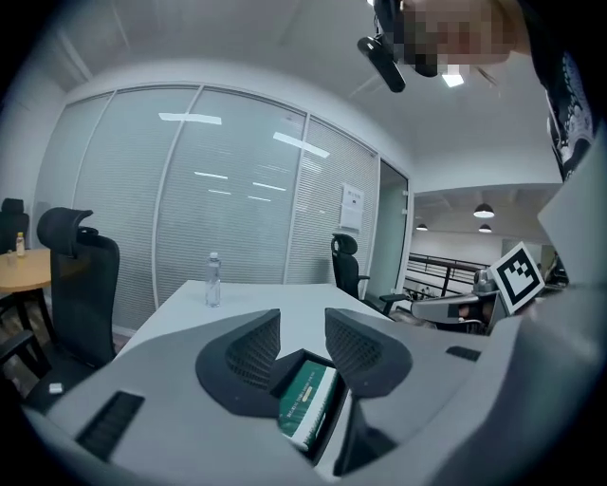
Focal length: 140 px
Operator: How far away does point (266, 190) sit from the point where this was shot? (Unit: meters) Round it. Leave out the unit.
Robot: 1.13
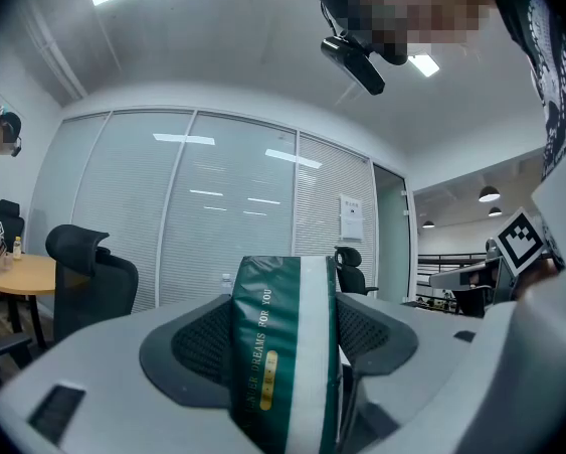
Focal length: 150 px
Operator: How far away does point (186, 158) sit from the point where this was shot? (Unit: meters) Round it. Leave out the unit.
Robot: 1.14
